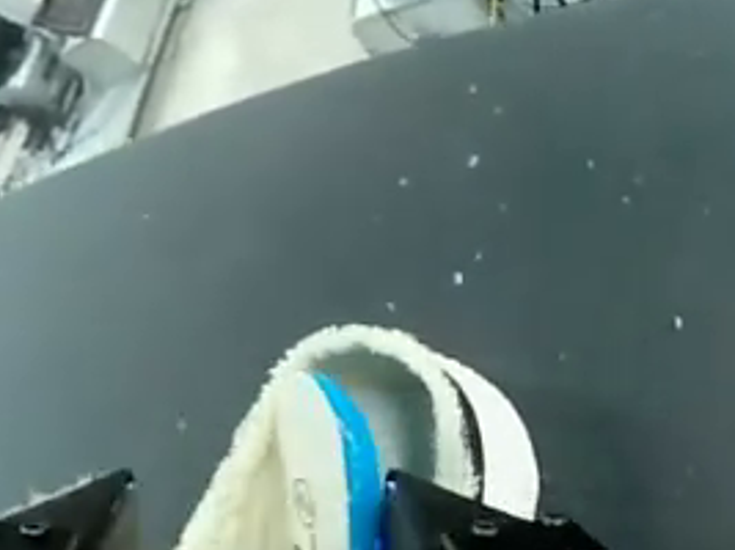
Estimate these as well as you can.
What distance is the blue strip located at (359, 518) from the camera at? Roughly is fine. Say it as you would aloud. one hundred thirteen millimetres
Can you measure the spot at pixel (331, 191) to the blue strip located at (359, 518)? Roughly is fine. Say it as you would aloud. one hundred forty-eight millimetres
Who's closer to the camera, the spot at pixel (414, 218) or the spot at pixel (271, 81)? the spot at pixel (414, 218)
Which is nearer to us in this shot, the spot at pixel (61, 144) or the spot at pixel (474, 237)? the spot at pixel (474, 237)
distance the spot at pixel (425, 240) and the spot at pixel (474, 237)
Roughly is fine. Say it as you would aloud. eighteen millimetres
